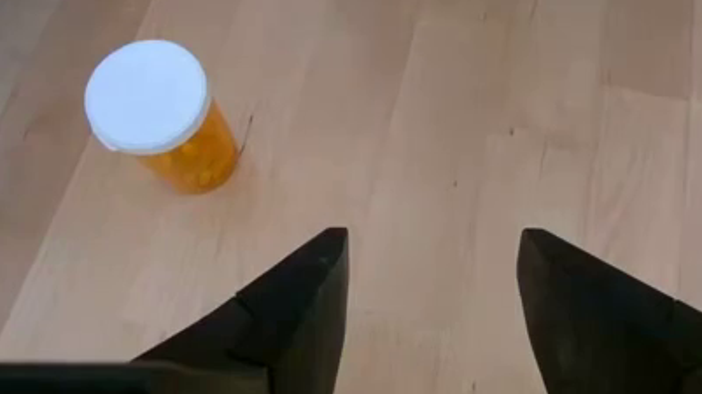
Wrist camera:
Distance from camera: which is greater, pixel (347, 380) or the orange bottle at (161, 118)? Pixel (347, 380)
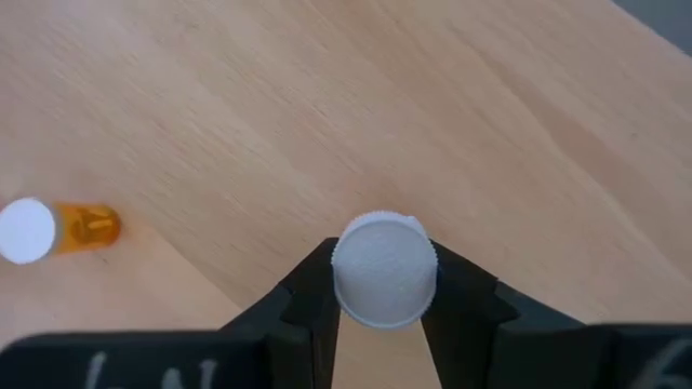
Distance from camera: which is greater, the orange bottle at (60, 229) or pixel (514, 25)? The orange bottle at (60, 229)
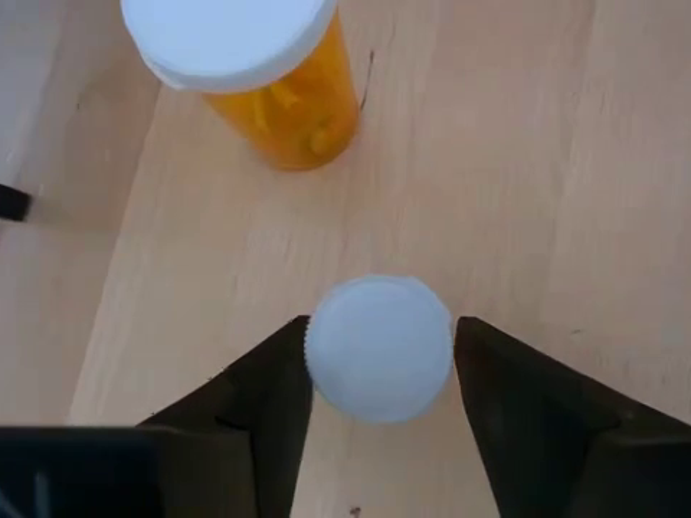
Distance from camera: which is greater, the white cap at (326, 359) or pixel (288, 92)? Pixel (288, 92)
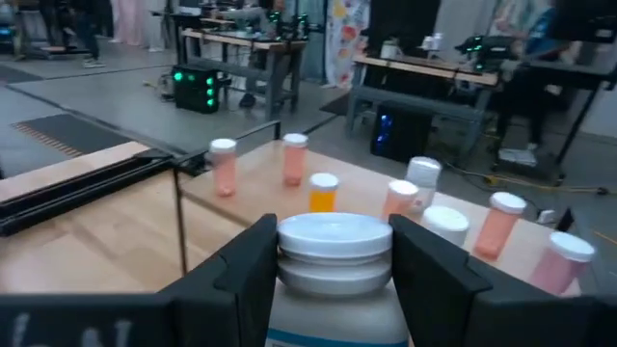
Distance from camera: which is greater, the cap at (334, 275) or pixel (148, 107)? Pixel (148, 107)
